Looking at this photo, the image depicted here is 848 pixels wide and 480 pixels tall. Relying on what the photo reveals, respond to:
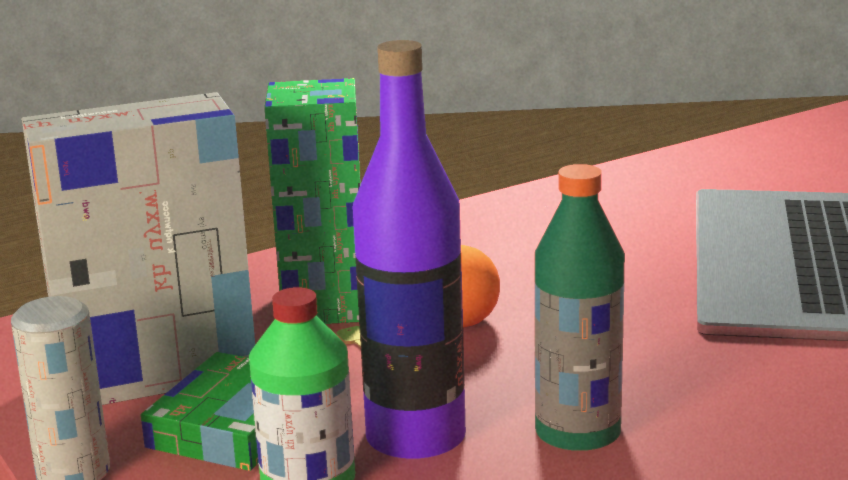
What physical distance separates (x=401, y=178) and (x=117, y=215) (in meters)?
0.244

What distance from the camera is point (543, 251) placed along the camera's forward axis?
1.020 meters

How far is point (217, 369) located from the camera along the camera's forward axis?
3.714 feet

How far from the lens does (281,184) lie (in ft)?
3.986

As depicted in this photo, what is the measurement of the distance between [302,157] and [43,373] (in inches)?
12.37

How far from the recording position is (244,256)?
3.741ft

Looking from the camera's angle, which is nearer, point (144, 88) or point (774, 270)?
point (774, 270)

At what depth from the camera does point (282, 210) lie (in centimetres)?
122.4

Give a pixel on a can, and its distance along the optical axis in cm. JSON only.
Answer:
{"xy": [61, 389], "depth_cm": 99.5}

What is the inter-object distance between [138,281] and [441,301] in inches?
10.08

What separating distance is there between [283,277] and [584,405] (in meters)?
0.326

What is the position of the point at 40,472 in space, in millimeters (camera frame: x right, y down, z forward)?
(-274, 166, 1028)

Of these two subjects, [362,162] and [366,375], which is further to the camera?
[362,162]

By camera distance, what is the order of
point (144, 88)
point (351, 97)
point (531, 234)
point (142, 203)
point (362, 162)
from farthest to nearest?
point (144, 88) > point (362, 162) > point (531, 234) > point (351, 97) > point (142, 203)

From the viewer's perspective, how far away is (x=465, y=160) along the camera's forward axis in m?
3.990

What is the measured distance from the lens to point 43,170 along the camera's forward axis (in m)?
1.062

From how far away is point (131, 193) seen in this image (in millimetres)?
1091

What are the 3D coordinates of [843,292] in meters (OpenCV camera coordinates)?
(0.368, 0.046, 1.264)

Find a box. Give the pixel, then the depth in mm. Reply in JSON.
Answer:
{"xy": [207, 415], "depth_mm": 1065}
